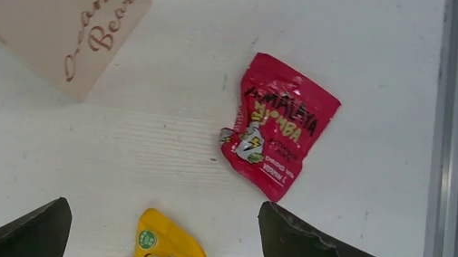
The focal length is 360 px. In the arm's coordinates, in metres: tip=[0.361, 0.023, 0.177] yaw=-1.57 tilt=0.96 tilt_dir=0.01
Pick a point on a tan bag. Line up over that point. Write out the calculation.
Tan bag: at (64, 6)
Going straight down, the gripper lands at: (174, 201)
Offset right in the picture ≈ -0.064 m
Offset up in the picture ≈ 0.119 m
Picture right, in the arm's axes = (cos(yaw), sin(yaw)) = (cos(-1.57), sin(-1.57)) = (0.001, -1.000)
Picture up, in the arm's axes = (-sin(yaw), cos(yaw)) = (1.000, 0.001)
Move = offset right · picture right + offset up · picture up = -0.064 · (0.001, -1.000) + 0.119 · (1.000, 0.001) = (0.119, 0.064) m
Goal = tip + move = (0.361, 0.023) + (0.119, 0.064) = (0.480, 0.087) m
Length of the move = √(0.119² + 0.064²) = 0.135 m
Lined up before moving (within 0.02 m)? 0.135 ≥ 0.02, so no
